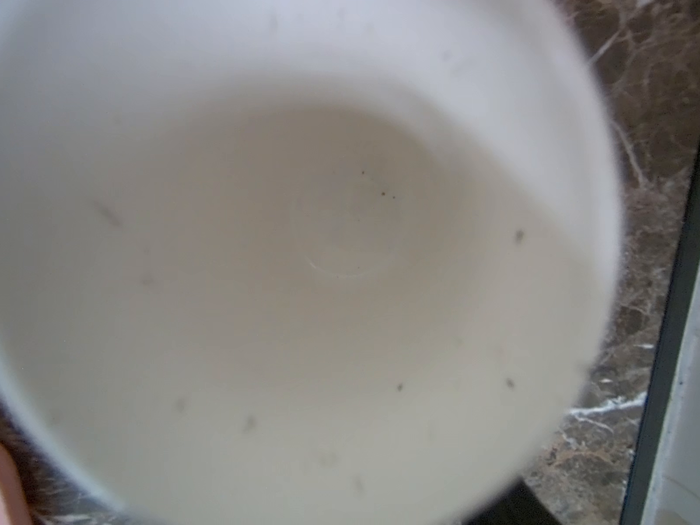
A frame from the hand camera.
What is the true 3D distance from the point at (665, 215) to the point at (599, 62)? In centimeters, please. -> 7.8 centimetres
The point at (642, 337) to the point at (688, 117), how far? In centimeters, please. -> 10.5 centimetres
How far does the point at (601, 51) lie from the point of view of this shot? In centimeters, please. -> 12.4 centimetres
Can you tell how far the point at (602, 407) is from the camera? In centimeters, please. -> 15.8 centimetres
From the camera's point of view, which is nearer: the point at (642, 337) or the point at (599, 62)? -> the point at (599, 62)
